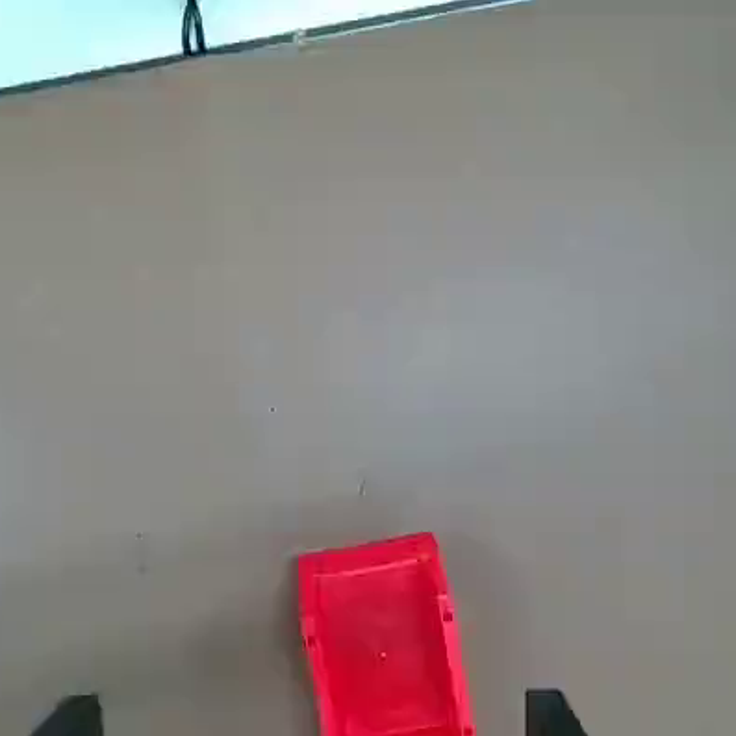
<question>teleop check: sideways distance from claw to the red storage box at column 377, row 605? Reply in plain English.</question>
<answer>The side-to-side move that centers the gripper on the red storage box at column 377, row 605 is 0.8 inches right.</answer>
<question>How far in the gripper's pointing direction does the red storage box at column 377, row 605 lie beyond the fingertips? Reply in plain English.</question>
<answer>The axial distance from the jaws to the red storage box at column 377, row 605 is 16.8 inches.</answer>
